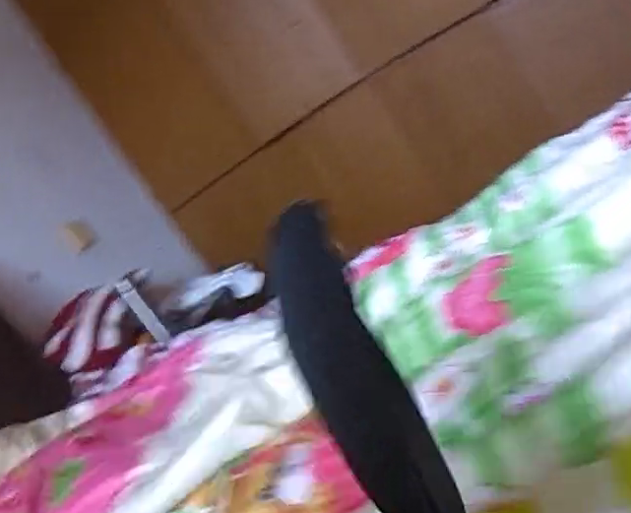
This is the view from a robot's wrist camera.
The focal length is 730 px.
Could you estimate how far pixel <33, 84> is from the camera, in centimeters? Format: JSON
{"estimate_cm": 217.3}
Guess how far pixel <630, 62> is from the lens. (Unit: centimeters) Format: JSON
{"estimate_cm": 188.7}
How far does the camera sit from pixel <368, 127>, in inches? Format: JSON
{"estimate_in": 83.9}
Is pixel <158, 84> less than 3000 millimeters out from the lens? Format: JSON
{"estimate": true}
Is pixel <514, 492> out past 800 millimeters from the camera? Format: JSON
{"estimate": false}
